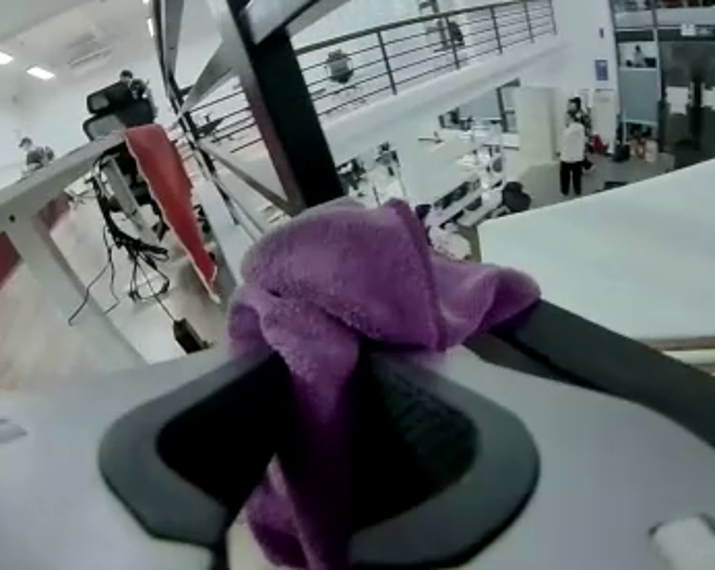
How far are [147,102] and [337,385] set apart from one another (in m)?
2.513

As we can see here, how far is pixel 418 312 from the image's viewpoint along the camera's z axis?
9.6cm

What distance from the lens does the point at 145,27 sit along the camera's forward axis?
14.348 feet

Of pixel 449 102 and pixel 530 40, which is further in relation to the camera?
pixel 530 40

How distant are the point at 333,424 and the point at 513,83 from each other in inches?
361.76

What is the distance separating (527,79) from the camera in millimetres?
5984

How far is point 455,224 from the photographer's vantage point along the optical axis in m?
4.866

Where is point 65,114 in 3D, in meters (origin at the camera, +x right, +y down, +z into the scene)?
(-6.887, -3.469, 4.656)

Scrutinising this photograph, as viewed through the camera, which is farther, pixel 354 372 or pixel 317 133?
pixel 317 133

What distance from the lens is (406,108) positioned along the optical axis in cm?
328.3

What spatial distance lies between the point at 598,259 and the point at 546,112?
6686mm

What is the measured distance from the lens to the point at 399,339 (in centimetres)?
9.8

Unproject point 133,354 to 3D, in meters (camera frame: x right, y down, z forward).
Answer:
(-0.541, 0.203, 0.684)

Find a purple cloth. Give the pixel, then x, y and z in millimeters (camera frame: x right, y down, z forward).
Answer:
(360,277), at (1, -2, 94)

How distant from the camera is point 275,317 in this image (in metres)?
0.094

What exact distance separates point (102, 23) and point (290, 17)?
7408mm

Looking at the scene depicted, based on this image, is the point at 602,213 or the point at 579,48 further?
the point at 579,48

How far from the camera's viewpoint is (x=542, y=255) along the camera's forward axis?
1.967 meters
